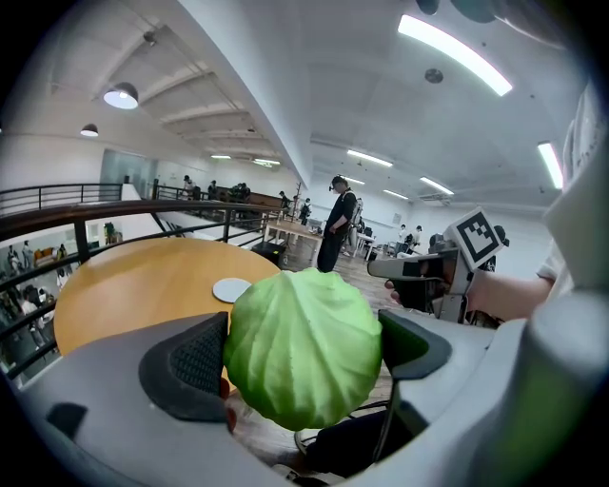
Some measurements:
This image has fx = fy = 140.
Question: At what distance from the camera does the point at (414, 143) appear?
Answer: 2.77 m

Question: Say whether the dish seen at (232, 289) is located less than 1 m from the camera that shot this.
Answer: yes

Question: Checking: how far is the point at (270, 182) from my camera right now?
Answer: 6.41 m

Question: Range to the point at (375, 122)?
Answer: 2.65 m

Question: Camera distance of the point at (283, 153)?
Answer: 2.72 m

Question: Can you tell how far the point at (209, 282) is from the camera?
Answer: 0.51 m

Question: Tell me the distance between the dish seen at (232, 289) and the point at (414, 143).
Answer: 4.77 m

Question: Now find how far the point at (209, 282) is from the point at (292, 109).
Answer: 3.00 m

